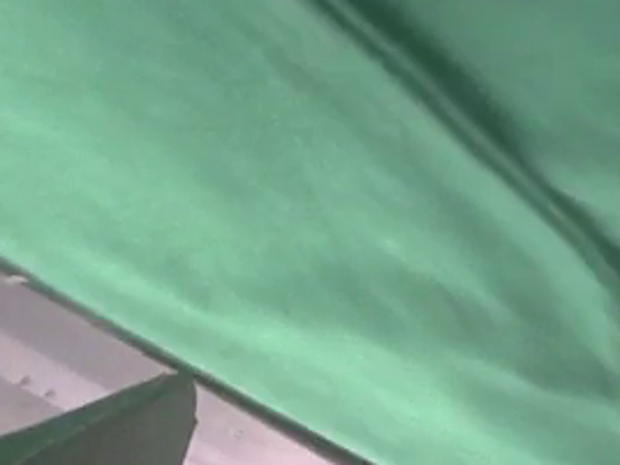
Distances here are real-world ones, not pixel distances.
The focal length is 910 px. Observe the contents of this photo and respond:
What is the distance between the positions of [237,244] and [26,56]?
0.06 meters

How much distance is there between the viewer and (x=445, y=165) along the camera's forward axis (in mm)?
151

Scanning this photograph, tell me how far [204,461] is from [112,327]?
0.08m

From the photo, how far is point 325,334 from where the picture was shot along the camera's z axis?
0.21 m

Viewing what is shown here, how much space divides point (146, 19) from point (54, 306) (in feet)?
0.36

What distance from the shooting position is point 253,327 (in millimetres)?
219

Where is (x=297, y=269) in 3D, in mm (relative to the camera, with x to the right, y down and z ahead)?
(-2, 8, 194)

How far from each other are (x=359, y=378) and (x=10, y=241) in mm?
88

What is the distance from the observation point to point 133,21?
14.4 cm

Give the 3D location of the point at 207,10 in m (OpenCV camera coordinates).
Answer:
(-0.015, -0.033, 0.138)

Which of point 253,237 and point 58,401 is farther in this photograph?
point 58,401

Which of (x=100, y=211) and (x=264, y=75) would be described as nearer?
(x=264, y=75)

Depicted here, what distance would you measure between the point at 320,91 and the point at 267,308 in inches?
3.10

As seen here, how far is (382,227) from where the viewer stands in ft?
0.56

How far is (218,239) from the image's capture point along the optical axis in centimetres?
19.2

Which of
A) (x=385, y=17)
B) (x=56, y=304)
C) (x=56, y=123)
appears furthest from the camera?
(x=56, y=304)

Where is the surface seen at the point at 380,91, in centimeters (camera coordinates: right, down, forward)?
(1.1, -2.2, 14.1)

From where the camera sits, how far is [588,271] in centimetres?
16.7

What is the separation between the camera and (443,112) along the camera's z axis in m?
0.14

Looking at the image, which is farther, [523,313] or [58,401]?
[58,401]

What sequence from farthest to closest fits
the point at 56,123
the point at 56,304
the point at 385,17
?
the point at 56,304, the point at 56,123, the point at 385,17

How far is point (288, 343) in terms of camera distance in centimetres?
22.3

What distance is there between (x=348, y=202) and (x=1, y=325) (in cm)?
12.2
